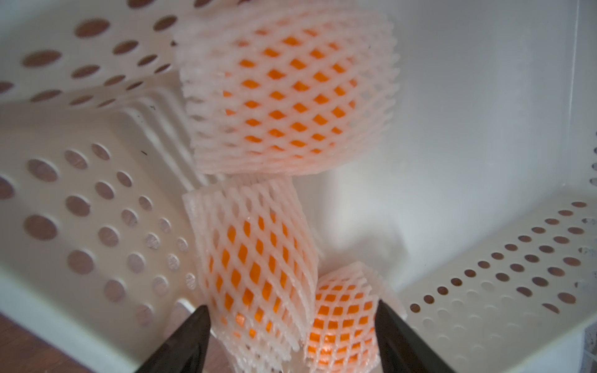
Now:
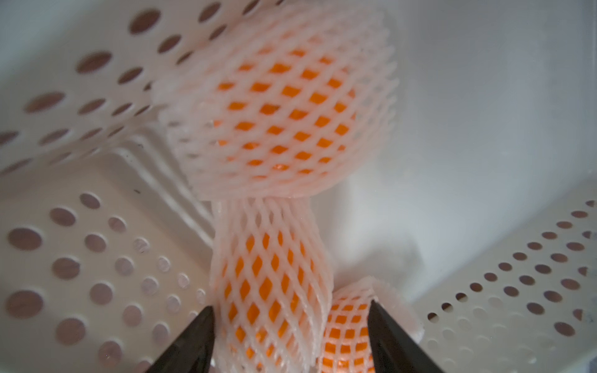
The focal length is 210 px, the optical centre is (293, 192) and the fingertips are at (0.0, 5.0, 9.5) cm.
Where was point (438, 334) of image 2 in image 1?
[419, 323]
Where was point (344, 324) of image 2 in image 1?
[333, 302]
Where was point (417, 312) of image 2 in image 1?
[402, 301]
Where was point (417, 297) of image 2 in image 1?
[403, 287]
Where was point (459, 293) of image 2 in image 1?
[440, 286]
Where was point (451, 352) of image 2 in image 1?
[431, 339]
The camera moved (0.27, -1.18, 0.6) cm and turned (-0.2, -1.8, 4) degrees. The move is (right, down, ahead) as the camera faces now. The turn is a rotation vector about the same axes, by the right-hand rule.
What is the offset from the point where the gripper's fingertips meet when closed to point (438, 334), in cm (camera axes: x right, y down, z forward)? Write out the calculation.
In image 1: (419, 323)
Lens distortion: small
Without the rotation = (419, 323) rotated by (0.2, 1.8, -4) degrees = (437, 315)
Shift in y = 315 − 334 = -19 px
Pixels from centre = 315 − 192 = 123 px
Depth = (focal length × move down − pixels from centre × move ahead) ÷ shift = (210 × (-1.18) − 123 × 0.6) ÷ (-19) = (-247.8 − 73.8) ÷ (-19) = -321.6 ÷ (-19) = 16.9 cm
Right of the camera ≈ 11.8 cm
Down from the camera ≈ 10.8 cm
Offset = (right, down, depth) − fingertips = (11.8, 10.8, 16.9) − (0.0, 5.0, 9.5) = (11.8, 5.8, 7.4) cm
Between the fingers? no
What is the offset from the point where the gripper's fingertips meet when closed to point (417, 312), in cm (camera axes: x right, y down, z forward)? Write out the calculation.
In image 1: (402, 301)
Lens distortion: small
Without the rotation = (402, 301) rotated by (0.2, 1.8, -4) degrees = (418, 294)
Shift in y = 294 − 312 = -18 px
Pixels from centre = 294 − 192 = 102 px
Depth = (focal length × move down − pixels from centre × move ahead) ÷ shift = (210 × (-1.18) − 102 × 0.6) ÷ (-18) = (-247.8 − 61.2) ÷ (-18) = -309 ÷ (-18) = 17.2 cm
Right of the camera ≈ 10.2 cm
Down from the camera ≈ 9.3 cm
Offset = (right, down, depth) − fingertips = (10.2, 9.3, 17.2) − (0.0, 5.0, 9.5) = (10.2, 4.3, 7.7) cm
Between the fingers? no
